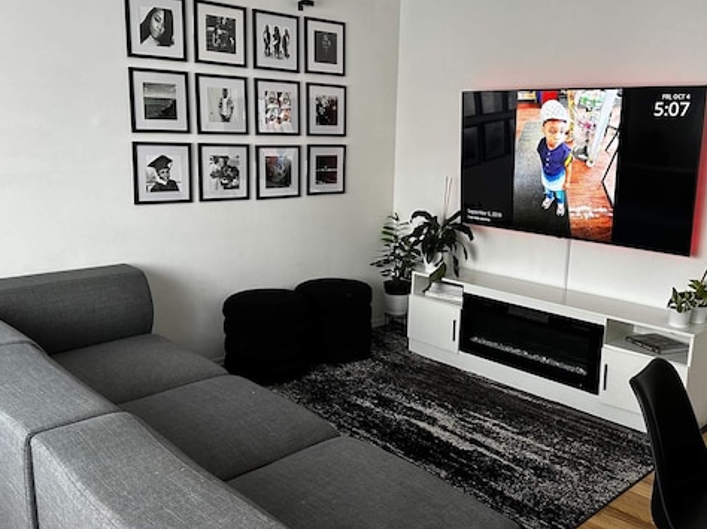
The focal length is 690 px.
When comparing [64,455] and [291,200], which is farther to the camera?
[291,200]

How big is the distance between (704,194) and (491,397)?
5.12ft

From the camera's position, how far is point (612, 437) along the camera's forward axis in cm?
341

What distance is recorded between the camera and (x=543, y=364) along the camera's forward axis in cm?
388

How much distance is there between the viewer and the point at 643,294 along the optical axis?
3.79 metres

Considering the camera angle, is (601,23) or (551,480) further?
(601,23)

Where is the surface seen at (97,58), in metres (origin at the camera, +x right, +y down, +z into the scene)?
(-1.30, -1.05, 3.53)

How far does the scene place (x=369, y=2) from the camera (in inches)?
185

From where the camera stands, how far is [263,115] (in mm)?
4223

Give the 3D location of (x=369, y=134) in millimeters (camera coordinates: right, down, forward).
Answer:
(112, -920, 4875)

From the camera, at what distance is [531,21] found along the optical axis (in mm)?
4149

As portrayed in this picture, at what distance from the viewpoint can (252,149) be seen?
421 centimetres

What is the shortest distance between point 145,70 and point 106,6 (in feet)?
1.17

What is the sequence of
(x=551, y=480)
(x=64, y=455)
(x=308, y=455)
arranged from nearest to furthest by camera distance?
(x=64, y=455) → (x=308, y=455) → (x=551, y=480)

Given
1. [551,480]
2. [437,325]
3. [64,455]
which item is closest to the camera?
[64,455]

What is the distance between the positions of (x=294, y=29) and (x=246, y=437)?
2810 mm

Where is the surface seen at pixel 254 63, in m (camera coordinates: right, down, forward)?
(-0.59, -1.21, 4.13)

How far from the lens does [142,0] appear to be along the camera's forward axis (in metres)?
3.63

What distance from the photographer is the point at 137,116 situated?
3705 mm

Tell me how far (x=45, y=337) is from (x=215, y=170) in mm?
1410

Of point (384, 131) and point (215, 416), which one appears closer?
point (215, 416)

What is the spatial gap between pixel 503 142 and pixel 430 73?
0.91 metres

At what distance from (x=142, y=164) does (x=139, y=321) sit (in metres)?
0.88
